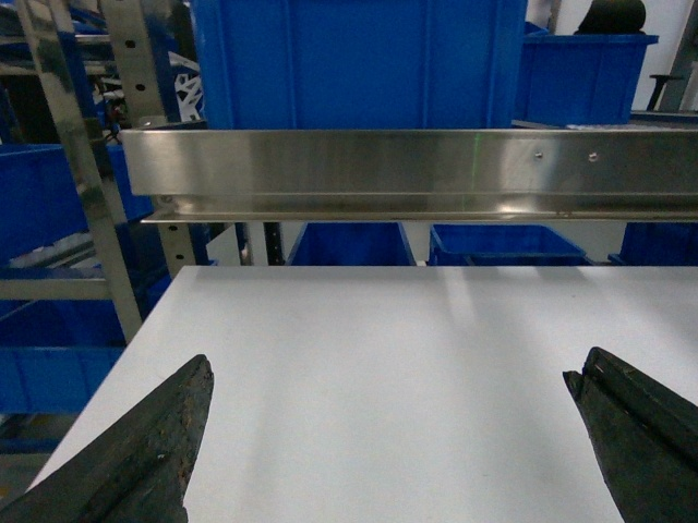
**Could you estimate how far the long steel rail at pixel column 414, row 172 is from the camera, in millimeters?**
469

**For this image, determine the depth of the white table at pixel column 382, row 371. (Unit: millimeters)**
410

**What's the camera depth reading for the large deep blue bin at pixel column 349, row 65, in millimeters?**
442

